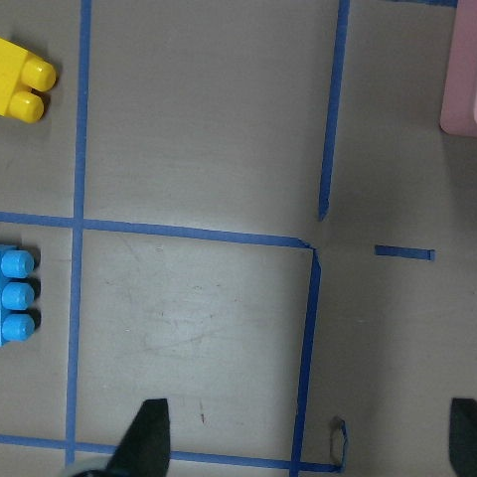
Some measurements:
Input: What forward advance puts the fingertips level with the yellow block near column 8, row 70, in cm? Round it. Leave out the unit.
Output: 27
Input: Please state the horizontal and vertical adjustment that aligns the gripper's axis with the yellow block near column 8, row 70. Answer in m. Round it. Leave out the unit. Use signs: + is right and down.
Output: [-0.25, -0.18]
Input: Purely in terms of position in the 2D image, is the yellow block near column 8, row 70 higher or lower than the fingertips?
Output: higher
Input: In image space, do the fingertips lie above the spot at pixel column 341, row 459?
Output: yes
